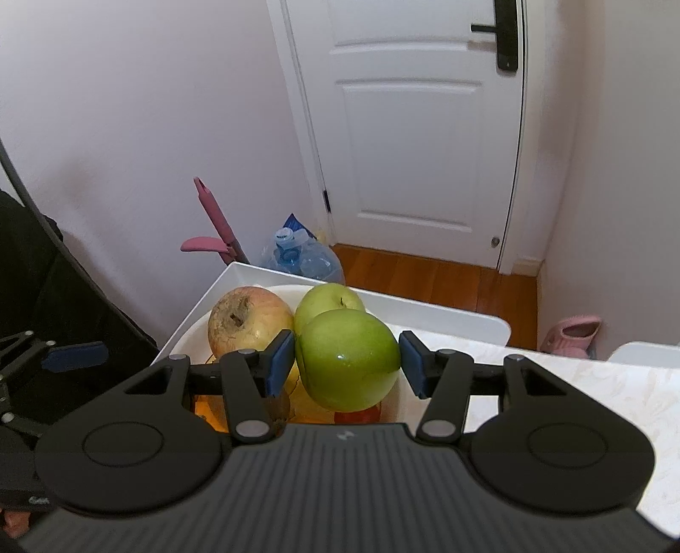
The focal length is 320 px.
**Which way would a fan aimed from the green apple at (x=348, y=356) at the black handle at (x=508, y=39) push the air, left or right as seen by the camera?**
Right

**Does nudging the black handle on its left side, as the camera sees it, move it farther or closer, relative to the green apple?**
Farther

**With fake shallow focus locked on the nearest part of the scene, which of the green apple or the black handle would look softer?**
The black handle

**Would `dist(the black handle) < dist(the green apple)` evaluate to true, with dist measured from the camera?**
No

